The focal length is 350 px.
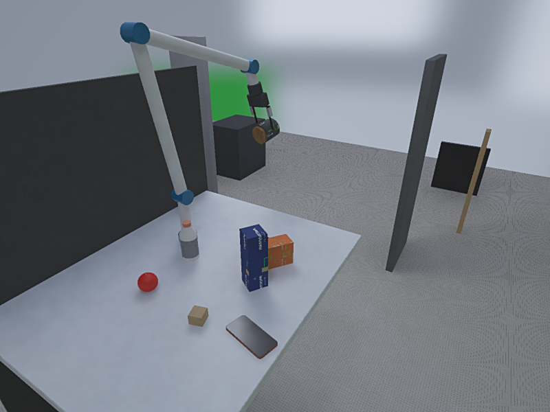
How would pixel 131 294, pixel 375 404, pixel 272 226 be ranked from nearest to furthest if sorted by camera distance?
pixel 131 294 < pixel 272 226 < pixel 375 404

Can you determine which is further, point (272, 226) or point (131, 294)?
point (272, 226)

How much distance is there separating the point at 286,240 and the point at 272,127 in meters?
0.57

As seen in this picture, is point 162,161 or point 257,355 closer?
point 257,355

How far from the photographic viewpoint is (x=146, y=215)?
1.48 meters

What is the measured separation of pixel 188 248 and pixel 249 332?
40.4 cm

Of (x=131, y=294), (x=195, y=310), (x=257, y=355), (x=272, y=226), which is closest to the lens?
(x=257, y=355)

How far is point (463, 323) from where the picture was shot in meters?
2.24

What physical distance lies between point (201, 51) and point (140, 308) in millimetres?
851

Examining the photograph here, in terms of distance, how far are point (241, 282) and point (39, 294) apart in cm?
63.8

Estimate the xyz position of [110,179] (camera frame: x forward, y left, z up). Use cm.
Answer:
(128.9, 60.5, 9.7)

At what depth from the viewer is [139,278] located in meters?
1.10

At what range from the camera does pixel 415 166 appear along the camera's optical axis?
2345 millimetres

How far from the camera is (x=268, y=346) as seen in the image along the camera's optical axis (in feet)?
3.04

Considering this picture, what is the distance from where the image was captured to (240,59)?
134.7cm

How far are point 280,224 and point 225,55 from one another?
2.274 ft

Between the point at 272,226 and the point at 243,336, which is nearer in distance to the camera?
the point at 243,336

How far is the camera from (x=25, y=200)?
1.05 metres

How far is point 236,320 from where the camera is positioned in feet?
3.30

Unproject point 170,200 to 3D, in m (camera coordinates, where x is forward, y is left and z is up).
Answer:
(1.586, 0.471, 0.023)

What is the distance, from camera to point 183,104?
1508 mm

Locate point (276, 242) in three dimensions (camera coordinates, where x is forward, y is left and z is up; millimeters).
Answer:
(1217, -6, -125)

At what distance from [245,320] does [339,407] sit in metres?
1.08
